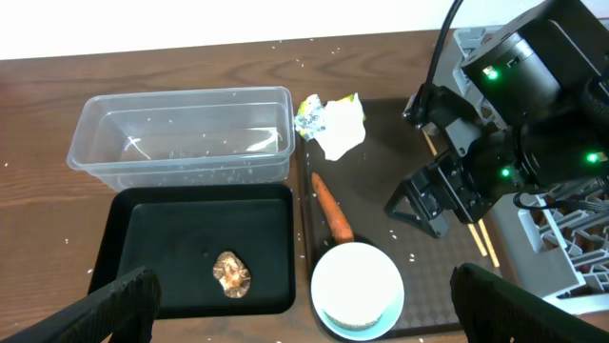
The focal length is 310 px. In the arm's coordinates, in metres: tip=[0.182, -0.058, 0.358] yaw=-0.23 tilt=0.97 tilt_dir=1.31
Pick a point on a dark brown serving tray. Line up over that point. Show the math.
Dark brown serving tray: pixel (363, 177)
Spot straight below the gripper: (292, 331)
Gap right in the image ≈ 0.114 m
Gap up in the image ≈ 0.234 m
Image right, in the arm's axes = (cos(yaw), sin(yaw)) = (cos(-0.23), sin(-0.23)) = (0.974, -0.228)
Image up, in the arm's axes = (-sin(yaw), cos(yaw)) = (0.228, 0.974)
Move = gap right · image right + gap up · image up = 0.114 · (0.974, -0.228) + 0.234 · (0.228, 0.974) = (0.164, 0.202) m
New position = tip + move = (0.182, -0.058) + (0.164, 0.202) = (0.346, 0.144) m
Length of the move = √(0.164² + 0.202²) = 0.260 m
Already lined up (within 0.02 m)? 0.260 ≥ 0.02, so no
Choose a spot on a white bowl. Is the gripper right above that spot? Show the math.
White bowl: pixel (354, 263)
Spot straight below the gripper: (292, 331)
Gap right in the image ≈ 0.084 m
Gap up in the image ≈ 0.084 m
Image right, in the arm's axes = (cos(yaw), sin(yaw)) = (cos(-0.23), sin(-0.23)) = (0.974, -0.228)
Image up, in the arm's axes = (-sin(yaw), cos(yaw)) = (0.228, 0.974)
Move = gap right · image right + gap up · image up = 0.084 · (0.974, -0.228) + 0.084 · (0.228, 0.974) = (0.101, 0.063) m
New position = tip + move = (0.182, -0.058) + (0.101, 0.063) = (0.283, 0.005) m
Length of the move = √(0.101² + 0.063²) = 0.119 m
Lined up (within 0.02 m)? 0.119 ≥ 0.02, so no
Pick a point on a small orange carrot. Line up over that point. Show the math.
Small orange carrot: pixel (341, 230)
Spot straight below the gripper: (292, 331)
Gap right in the image ≈ 0.067 m
Gap up in the image ≈ 0.133 m
Image right, in the arm's axes = (cos(yaw), sin(yaw)) = (cos(-0.23), sin(-0.23)) = (0.974, -0.228)
Image up, in the arm's axes = (-sin(yaw), cos(yaw)) = (0.228, 0.974)
Move = gap right · image right + gap up · image up = 0.067 · (0.974, -0.228) + 0.133 · (0.228, 0.974) = (0.096, 0.114) m
New position = tip + move = (0.182, -0.058) + (0.096, 0.114) = (0.278, 0.056) m
Length of the move = √(0.096² + 0.114²) = 0.149 m
Already lined up (within 0.02 m)? 0.149 ≥ 0.02, so no
